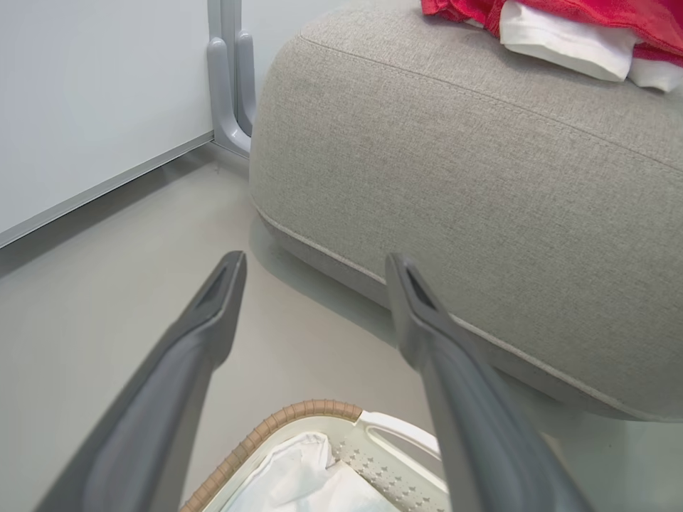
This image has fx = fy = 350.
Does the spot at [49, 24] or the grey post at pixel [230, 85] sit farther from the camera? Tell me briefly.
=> The grey post at pixel [230, 85] is further away.
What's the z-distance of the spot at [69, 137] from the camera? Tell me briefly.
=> Estimated at 0.402 m.
